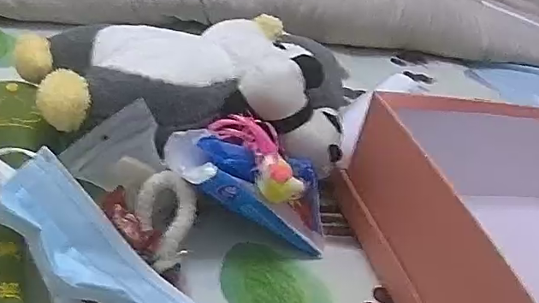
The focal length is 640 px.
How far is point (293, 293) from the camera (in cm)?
51.2
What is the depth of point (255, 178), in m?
0.50
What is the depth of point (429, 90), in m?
0.84
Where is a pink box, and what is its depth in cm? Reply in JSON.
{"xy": [524, 243], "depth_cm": 61.3}
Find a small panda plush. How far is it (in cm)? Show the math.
Location: (243, 66)
Endpoints: (14, 48), (343, 104)
Size in the image = sqrt((343 - 14)**2 + (104 - 48)**2) = 334 px
Real size ~ 32.6 cm
Distance from the camera = focal length * real size / size in the image = 640 * 32.6 / 334 = 62.5 cm
